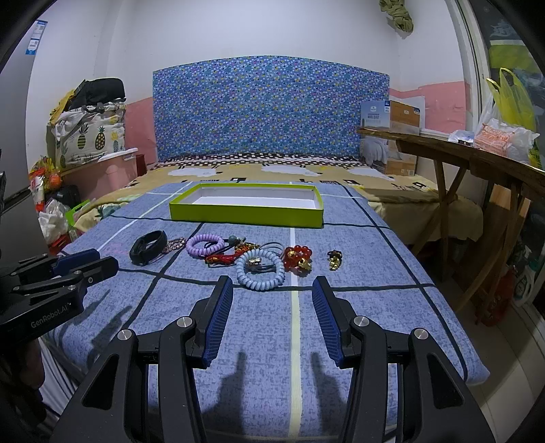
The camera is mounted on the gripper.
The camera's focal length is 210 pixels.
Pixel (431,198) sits 72.1 cm from the camera.
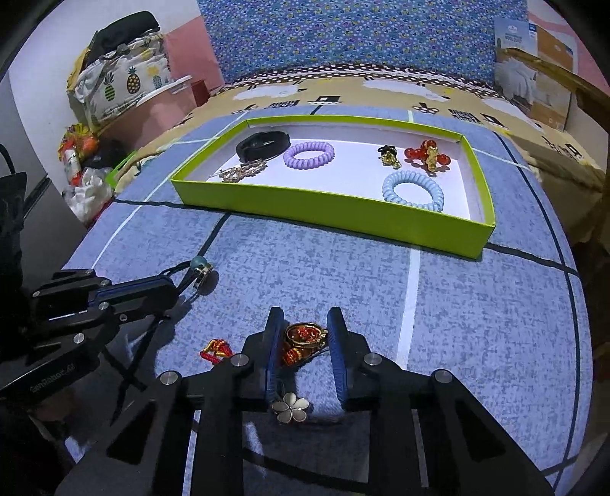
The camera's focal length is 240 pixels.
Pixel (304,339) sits 11.7 cm from the camera.
